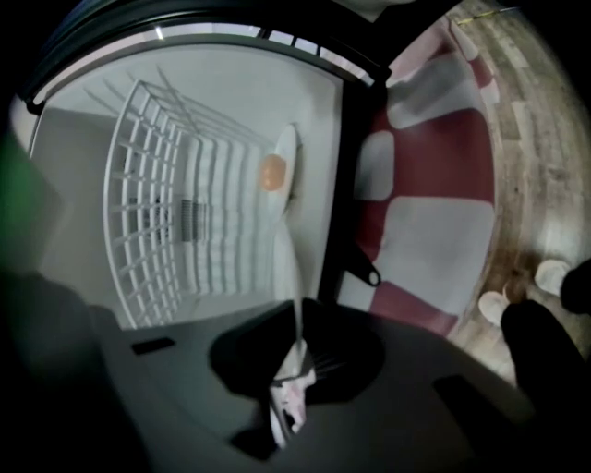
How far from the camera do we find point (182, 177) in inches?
8.61

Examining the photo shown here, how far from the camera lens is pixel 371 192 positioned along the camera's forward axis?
0.407 feet

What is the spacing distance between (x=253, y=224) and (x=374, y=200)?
23.3 cm

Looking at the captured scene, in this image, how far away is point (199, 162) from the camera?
22.4 centimetres

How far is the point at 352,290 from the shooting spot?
0.139 m

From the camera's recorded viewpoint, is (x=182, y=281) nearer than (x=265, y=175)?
No

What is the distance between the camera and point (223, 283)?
0.285m

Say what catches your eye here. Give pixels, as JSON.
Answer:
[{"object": "shelf", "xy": [156, 203]}]

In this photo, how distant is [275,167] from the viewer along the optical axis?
184 millimetres

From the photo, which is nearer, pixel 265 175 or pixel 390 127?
pixel 390 127

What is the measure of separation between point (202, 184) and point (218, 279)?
0.206 metres

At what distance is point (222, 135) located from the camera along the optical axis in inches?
8.21

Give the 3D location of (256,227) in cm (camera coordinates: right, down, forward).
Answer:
(-8.7, -1.0, 28.7)

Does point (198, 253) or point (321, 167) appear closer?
point (321, 167)

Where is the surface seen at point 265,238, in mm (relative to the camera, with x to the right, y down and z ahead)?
(-70, 14, 297)

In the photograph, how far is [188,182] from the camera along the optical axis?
0.226 metres

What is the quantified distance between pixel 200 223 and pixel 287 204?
0.195 meters

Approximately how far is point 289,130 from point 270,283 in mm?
307
